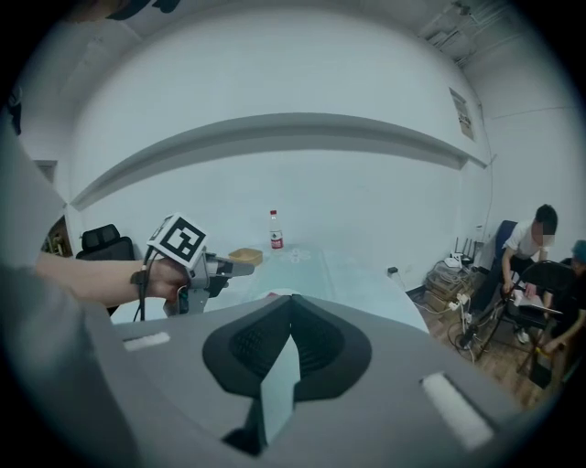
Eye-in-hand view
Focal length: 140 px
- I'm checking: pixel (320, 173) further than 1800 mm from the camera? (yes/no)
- No
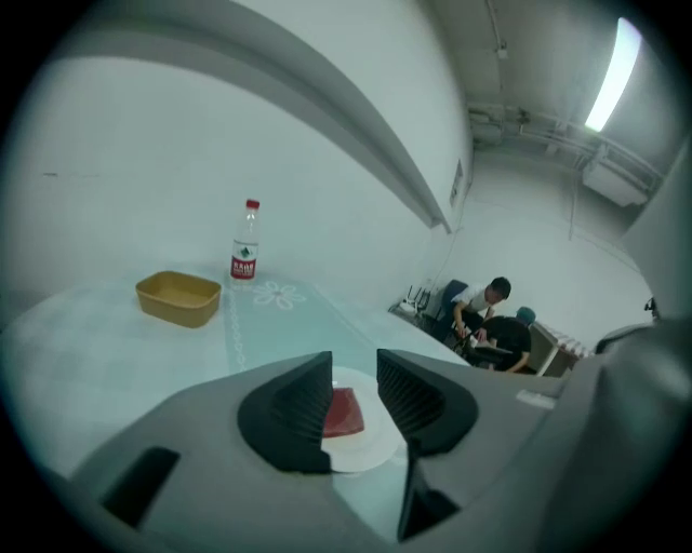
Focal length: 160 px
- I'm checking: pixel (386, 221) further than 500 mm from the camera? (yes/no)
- Yes
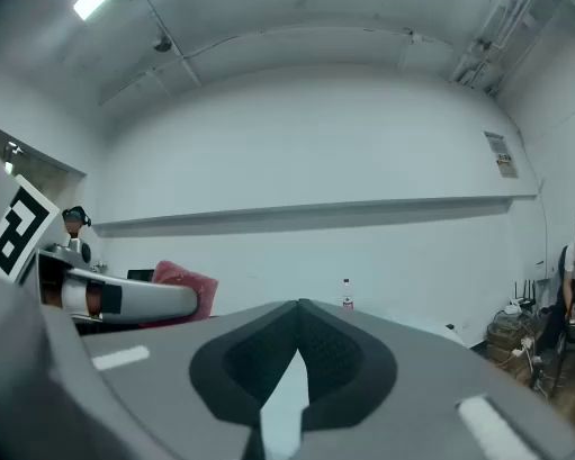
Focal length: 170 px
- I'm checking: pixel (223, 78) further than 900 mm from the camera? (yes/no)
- Yes
